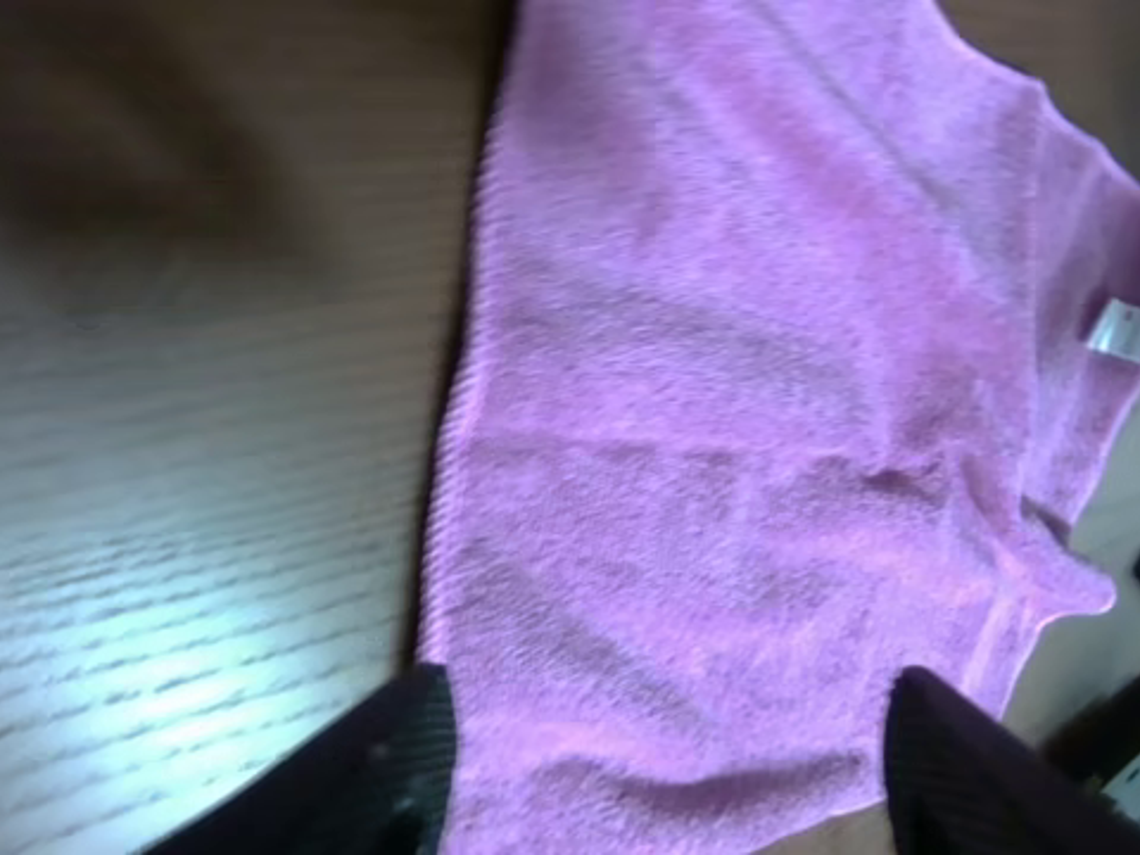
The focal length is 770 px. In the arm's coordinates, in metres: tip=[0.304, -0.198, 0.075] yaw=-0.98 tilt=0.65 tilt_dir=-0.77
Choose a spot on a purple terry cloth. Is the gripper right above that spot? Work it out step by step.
Purple terry cloth: pixel (789, 404)
Spot straight below the gripper: (411, 481)
Error right in the image ≈ 0.106 m
Error up in the image ≈ -0.001 m
Image right, in the arm's axes = (cos(yaw), sin(yaw)) = (cos(-0.98), sin(-0.98)) = (0.557, -0.830)
Image up, in the arm's axes = (-sin(yaw), cos(yaw)) = (0.830, 0.557)
Move = error right · image right + error up · image up = 0.106 · (0.557, -0.830) + (-0.001) · (0.830, 0.557) = (0.058, -0.089) m
Goal = tip + move = (0.304, -0.198) + (0.058, -0.089) = (0.362, -0.287) m
Distance to move = √(0.058² + (-0.089)²) = 0.106 m
Lined up (within 0.02 m)? 0.106 ≥ 0.02, so no
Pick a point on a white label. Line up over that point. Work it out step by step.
White label: pixel (1126, 328)
Spot straight below the gripper: (411, 481)
Error right in the image ≈ 0.303 m
Error up in the image ≈ 0.000 m
Image right, in the arm's axes = (cos(yaw), sin(yaw)) = (cos(-0.98), sin(-0.98)) = (0.557, -0.830)
Image up, in the arm's axes = (-sin(yaw), cos(yaw)) = (0.830, 0.557)
Move = error right · image right + error up · image up = 0.303 · (0.557, -0.830) + 0.000 · (0.830, 0.557) = (0.169, -0.251) m
Goal = tip + move = (0.304, -0.198) + (0.169, -0.251) = (0.473, -0.449) m
Distance to move = √(0.169² + (-0.251)²) = 0.303 m
Lined up before the move (within 0.02 m)? 0.303 ≥ 0.02, so no
